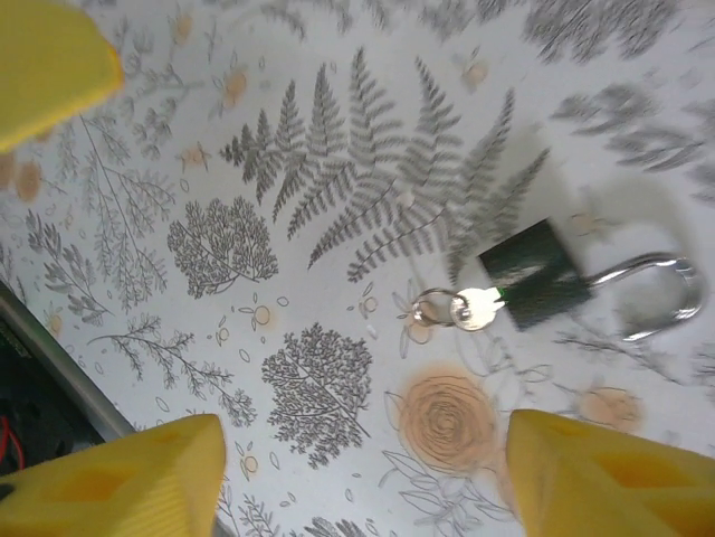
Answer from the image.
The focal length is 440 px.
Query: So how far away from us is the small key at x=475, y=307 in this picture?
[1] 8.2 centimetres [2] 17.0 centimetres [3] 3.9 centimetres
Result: 2
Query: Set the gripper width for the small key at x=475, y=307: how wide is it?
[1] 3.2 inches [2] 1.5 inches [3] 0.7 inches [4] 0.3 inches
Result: 3
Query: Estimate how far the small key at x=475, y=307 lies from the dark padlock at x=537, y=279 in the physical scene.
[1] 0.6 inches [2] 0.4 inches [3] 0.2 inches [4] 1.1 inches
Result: 4
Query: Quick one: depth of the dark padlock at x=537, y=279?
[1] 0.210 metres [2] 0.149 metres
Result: 2
